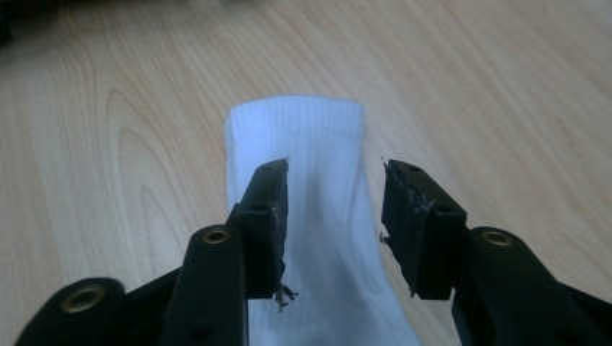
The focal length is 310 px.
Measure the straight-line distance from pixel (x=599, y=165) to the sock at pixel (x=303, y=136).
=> 164 millimeters
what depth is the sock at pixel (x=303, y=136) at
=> 170 millimeters
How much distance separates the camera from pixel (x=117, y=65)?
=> 190 millimeters
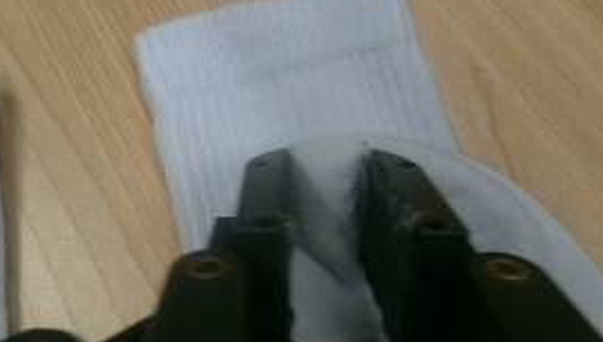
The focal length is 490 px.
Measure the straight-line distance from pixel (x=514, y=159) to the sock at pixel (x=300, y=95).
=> 57 millimeters
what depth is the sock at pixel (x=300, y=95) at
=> 118 millimeters
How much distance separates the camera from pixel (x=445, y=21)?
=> 135 millimeters
